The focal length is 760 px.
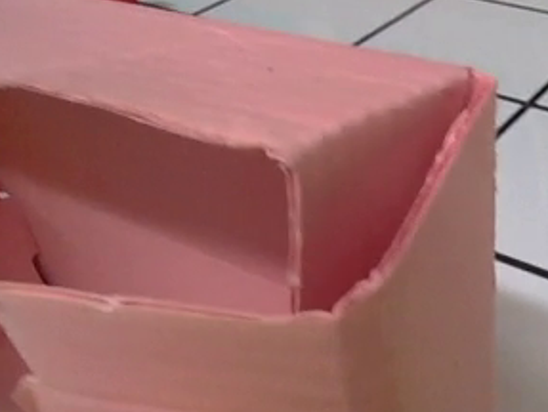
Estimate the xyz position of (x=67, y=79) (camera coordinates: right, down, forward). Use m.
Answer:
(-0.025, -0.016, 0.100)

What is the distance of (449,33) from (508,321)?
211mm

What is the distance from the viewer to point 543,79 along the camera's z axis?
0.33m

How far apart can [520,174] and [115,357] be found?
215mm

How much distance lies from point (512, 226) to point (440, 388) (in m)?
0.16

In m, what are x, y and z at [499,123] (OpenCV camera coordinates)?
(0.092, -0.034, 0.303)

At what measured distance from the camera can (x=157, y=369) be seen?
8.5cm

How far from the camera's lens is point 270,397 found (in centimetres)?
8.0

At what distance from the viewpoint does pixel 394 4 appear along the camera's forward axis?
419mm

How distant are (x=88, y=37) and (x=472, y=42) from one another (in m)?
0.29

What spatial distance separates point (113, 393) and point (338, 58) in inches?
2.03

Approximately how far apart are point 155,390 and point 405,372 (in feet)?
0.10

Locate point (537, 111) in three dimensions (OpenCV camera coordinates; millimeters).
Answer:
(110, -40, 308)

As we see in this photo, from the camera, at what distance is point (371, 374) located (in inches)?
2.96

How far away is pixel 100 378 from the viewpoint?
0.09 m

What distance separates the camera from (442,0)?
0.42 metres

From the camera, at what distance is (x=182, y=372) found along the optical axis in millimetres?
84

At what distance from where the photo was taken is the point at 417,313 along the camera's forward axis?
0.08 meters
